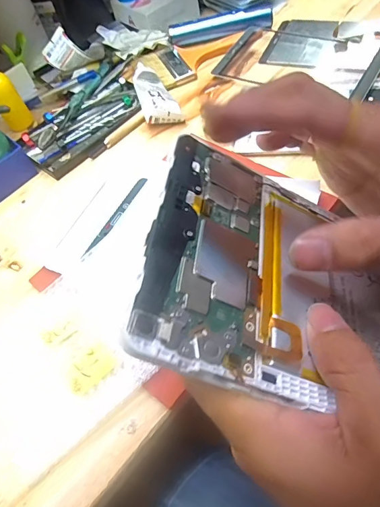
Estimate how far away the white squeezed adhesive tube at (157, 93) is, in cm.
50.4
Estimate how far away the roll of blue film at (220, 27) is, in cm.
57.9
